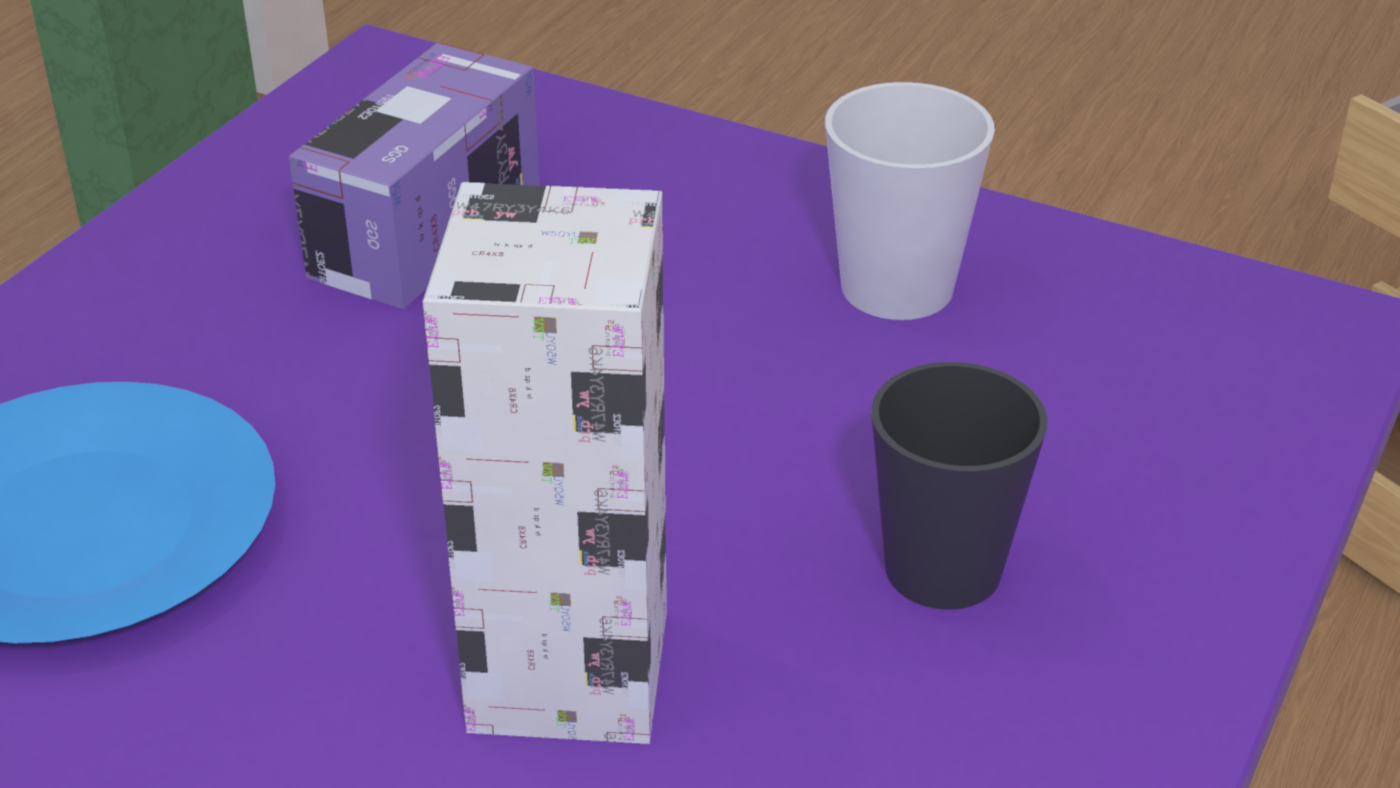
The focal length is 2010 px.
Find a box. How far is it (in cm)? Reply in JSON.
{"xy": [410, 169], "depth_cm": 96.7}
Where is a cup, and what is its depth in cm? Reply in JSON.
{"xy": [904, 204], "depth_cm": 94.3}
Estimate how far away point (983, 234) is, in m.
1.055
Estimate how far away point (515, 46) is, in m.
2.618
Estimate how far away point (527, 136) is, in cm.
106.3
